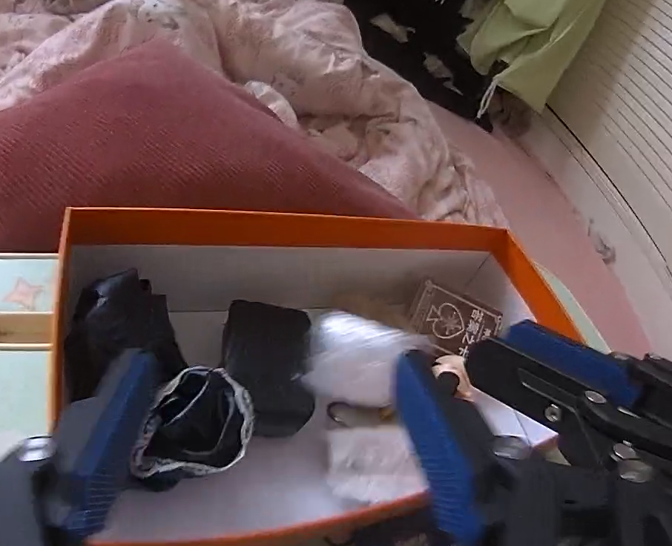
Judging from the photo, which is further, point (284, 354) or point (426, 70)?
point (426, 70)

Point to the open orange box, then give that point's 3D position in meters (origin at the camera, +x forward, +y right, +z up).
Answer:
(274,219), at (0.184, -0.026, 0.022)

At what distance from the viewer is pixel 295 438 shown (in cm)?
17.7

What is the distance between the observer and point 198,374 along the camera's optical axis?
5.58 inches

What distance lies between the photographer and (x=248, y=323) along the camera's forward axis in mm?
188

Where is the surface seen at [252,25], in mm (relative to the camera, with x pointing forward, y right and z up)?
(501, -97, 322)

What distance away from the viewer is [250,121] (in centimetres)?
27.2

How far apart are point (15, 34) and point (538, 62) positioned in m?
0.980

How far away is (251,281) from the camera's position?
0.661ft

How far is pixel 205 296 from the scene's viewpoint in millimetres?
198

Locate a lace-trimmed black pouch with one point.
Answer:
(196,427)

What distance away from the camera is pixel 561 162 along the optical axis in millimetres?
848

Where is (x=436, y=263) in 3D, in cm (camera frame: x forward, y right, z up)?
(24.5, 5.7, 0.5)

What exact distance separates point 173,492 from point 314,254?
0.399 feet

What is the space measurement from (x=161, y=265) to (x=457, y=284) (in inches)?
6.84

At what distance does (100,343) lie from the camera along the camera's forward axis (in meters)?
0.135

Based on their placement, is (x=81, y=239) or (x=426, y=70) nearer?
(x=81, y=239)

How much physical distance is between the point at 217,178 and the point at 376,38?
2.912 ft

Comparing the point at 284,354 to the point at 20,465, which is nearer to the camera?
the point at 20,465
